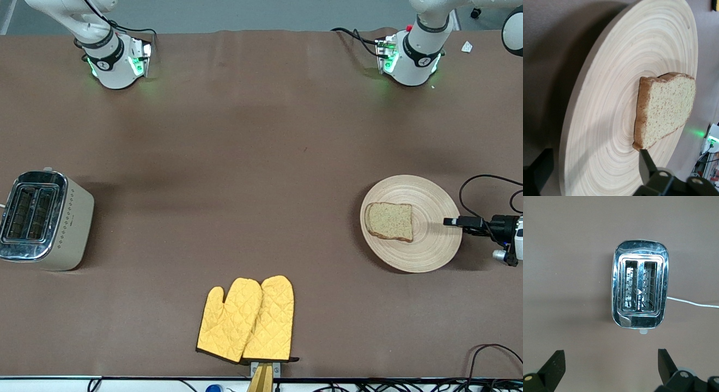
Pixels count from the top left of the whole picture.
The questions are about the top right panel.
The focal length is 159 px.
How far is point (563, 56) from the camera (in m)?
0.139
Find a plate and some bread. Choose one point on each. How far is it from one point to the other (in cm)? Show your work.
Plate: at (608, 106), depth ≈ 17.2 cm
Bread: at (668, 108), depth ≈ 25.2 cm
Gap across the image ≈ 9.7 cm
Depth gap = 25.2 - 17.2 = 8.0 cm
Distance = √(gap across the image² + depth gap²) = √(9.7² + 8.0²) = 12.6 cm
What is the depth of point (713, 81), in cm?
74.2
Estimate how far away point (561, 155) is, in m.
0.114
